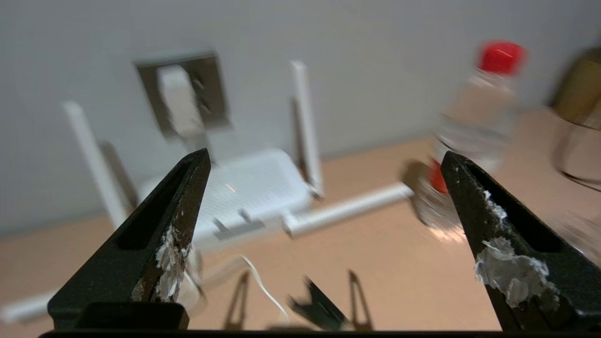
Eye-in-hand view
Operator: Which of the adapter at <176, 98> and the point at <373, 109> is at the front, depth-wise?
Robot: adapter at <176, 98>
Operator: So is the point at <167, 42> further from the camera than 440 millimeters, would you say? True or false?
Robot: False
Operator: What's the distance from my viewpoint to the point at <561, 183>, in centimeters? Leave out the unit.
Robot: 39.7
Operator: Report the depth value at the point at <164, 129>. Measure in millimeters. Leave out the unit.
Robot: 358
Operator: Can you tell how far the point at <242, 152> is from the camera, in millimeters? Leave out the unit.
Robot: 419
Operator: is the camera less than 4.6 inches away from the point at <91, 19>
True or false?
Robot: False
